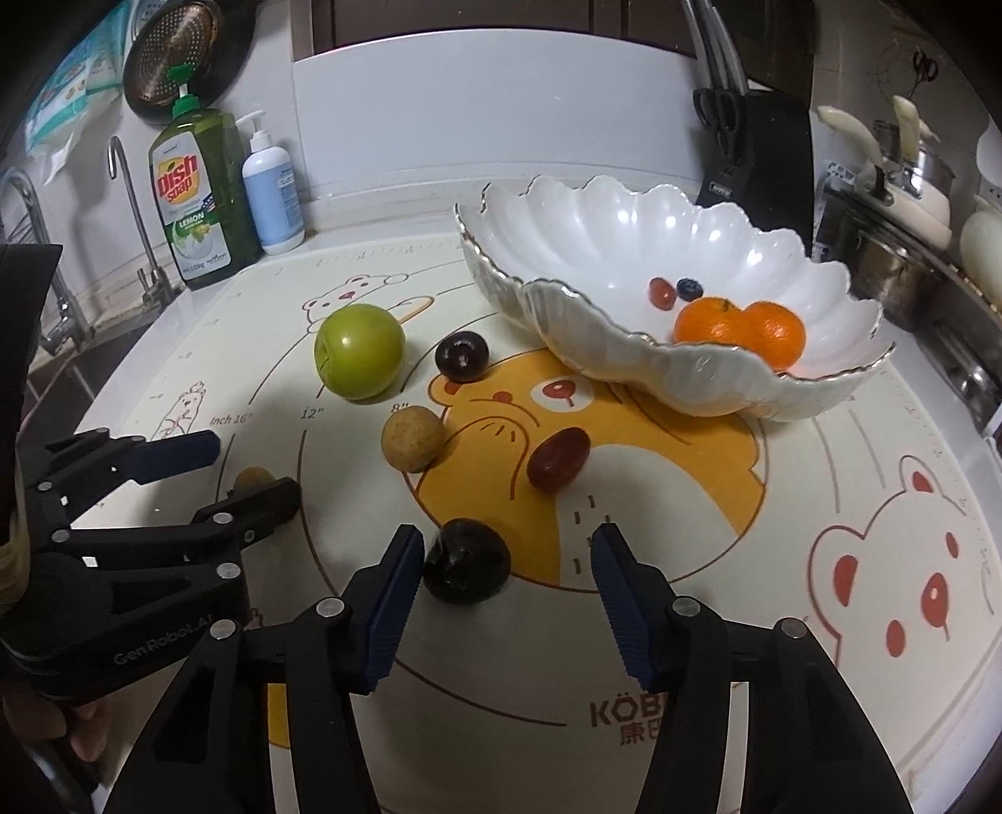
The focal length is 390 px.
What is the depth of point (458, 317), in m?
0.248
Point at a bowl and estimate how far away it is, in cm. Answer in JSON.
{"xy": [565, 261], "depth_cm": 28.2}
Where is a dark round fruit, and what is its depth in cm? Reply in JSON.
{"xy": [468, 566], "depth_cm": 11.4}
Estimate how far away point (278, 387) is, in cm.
20.5
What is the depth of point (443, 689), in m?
0.104
